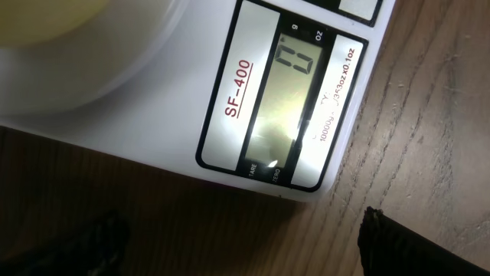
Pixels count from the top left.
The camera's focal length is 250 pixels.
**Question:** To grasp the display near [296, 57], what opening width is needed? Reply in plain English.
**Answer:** Width-wise, the display near [296, 57] comes in at 1.8 centimeters.

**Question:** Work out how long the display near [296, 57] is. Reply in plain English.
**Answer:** The actual length of the display near [296, 57] is close to 5.2 centimeters.

